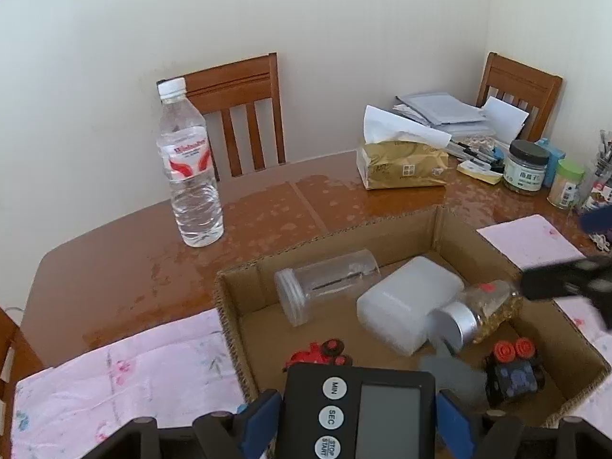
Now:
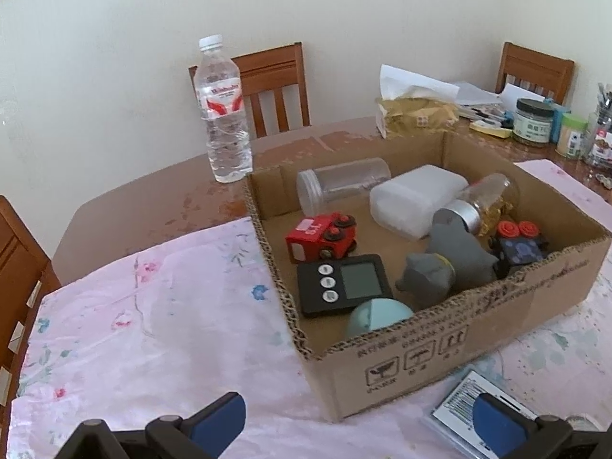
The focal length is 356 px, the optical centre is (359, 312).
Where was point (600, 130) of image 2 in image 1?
[598, 182]
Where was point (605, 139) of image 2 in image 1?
[601, 192]
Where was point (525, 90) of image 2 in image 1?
[508, 105]
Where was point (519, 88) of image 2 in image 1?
[502, 102]
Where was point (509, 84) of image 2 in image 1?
[491, 96]
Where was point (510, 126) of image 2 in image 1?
[500, 168]
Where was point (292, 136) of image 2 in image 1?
[266, 179]
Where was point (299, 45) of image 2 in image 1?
[274, 55]
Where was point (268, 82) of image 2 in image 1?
[240, 96]
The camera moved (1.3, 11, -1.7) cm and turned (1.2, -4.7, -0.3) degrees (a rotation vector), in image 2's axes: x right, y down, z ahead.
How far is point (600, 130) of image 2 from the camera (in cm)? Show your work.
Match in image 1: (598, 182)
Lens distortion: too large to triangulate
Estimated depth ≈ 43.7 cm
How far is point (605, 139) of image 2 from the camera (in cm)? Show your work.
Match in image 1: (601, 192)
Lens distortion: too large to triangulate
Estimated depth ≈ 44.0 cm
